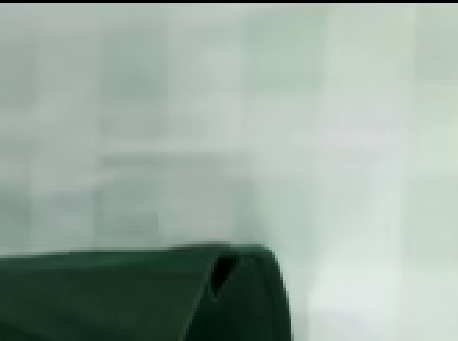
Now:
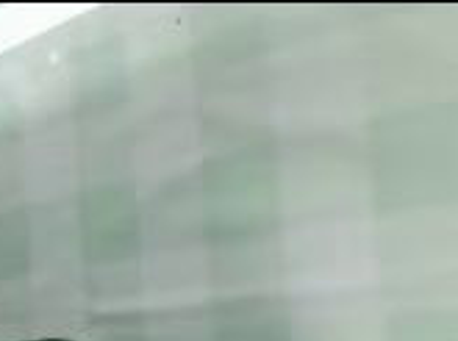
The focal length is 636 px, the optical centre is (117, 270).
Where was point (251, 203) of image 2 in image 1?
[261, 73]
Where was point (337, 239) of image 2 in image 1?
[341, 113]
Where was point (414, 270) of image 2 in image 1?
[409, 145]
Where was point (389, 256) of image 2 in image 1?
[388, 131]
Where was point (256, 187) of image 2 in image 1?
[268, 57]
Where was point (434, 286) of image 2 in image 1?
[424, 160]
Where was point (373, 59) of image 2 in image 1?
out of view
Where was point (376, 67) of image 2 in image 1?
out of view
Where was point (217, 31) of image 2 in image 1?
out of view
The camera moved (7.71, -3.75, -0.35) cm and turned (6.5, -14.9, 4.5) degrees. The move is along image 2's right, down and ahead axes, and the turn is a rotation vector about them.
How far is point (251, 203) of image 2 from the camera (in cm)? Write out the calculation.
Same point in image 1: (261, 73)
Lens distortion: small
Without the rotation = (261, 73) rotated by (-6.5, 14.9, -4.5) degrees = (428, 117)
Disparity in x = 428 - 251 = 177 px
Pixels from centre = 428 - 117 = 311 px
Depth = (focal length × move right - pixels from centre × move ahead) / disparity = (636 × 7.71 - 311 × (-0.35)) / 177 = (4903.56 - (-108.85)) / 177 = 5012.41 / 177 = 28.3 cm
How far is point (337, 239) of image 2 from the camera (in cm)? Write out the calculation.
Same point in image 1: (341, 113)
Lens distortion: small
Without the rotation = (341, 113) rotated by (-6.5, 14.9, -4.5) degrees = (529, 146)
Disparity in x = 529 - 337 = 192 px
Pixels from centre = 529 - 117 = 412 px
Depth = (focal length × move right - pixels from centre × move ahead) / disparity = (636 × 7.71 - 412 × (-0.35)) / 192 = (4903.56 - (-144.2)) / 192 = 5047.76 / 192 = 26.3 cm
